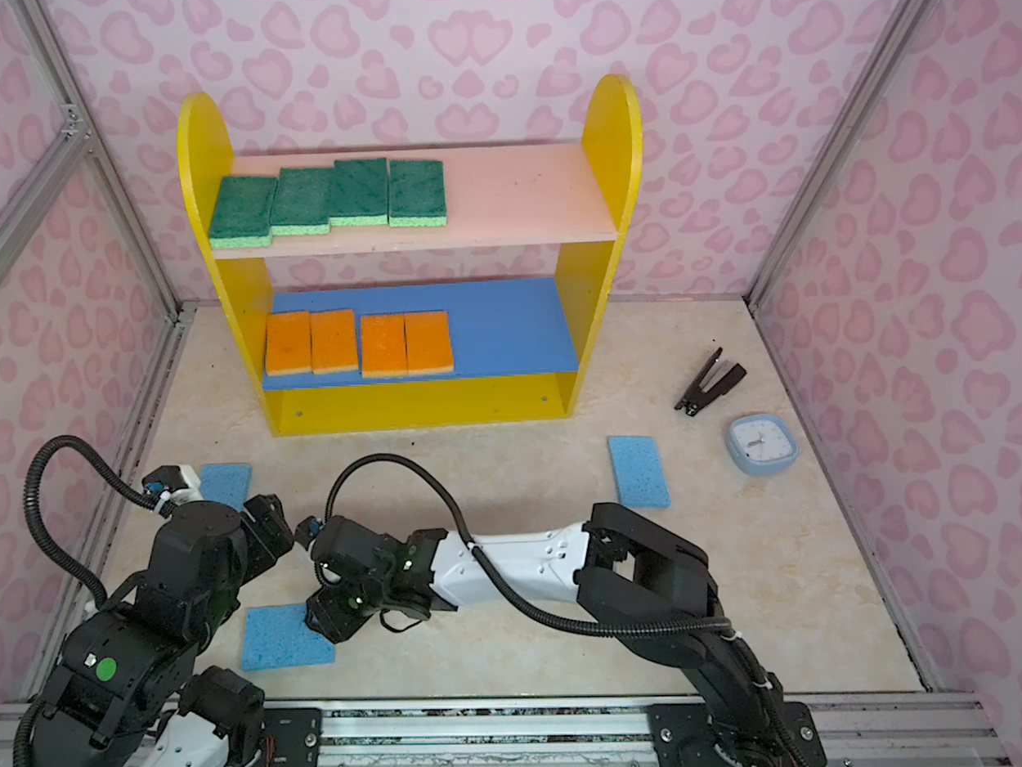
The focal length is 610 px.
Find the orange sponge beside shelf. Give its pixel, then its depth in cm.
(429, 347), 95.0 cm
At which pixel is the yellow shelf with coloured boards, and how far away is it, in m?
(475, 280), 1.218 m
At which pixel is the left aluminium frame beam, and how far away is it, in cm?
(39, 189), 82.6 cm
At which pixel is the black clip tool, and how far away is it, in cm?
(697, 396), 105.0 cm
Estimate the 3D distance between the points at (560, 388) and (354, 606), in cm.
52.6
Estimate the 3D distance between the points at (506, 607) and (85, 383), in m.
0.748
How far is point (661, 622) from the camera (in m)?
0.490
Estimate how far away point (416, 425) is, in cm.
102.9
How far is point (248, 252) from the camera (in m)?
0.723
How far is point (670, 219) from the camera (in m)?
1.123
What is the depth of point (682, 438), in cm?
103.2
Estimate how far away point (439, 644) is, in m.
0.825
